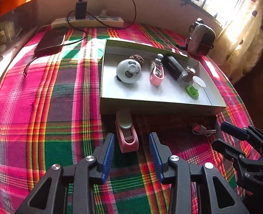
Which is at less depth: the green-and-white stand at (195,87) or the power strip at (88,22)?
The green-and-white stand

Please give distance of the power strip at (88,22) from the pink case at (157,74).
30.1 cm

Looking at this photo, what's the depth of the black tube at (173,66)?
22.1 cm

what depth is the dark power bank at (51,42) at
19.8 cm

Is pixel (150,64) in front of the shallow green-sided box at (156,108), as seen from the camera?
No

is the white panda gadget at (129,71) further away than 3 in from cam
Yes

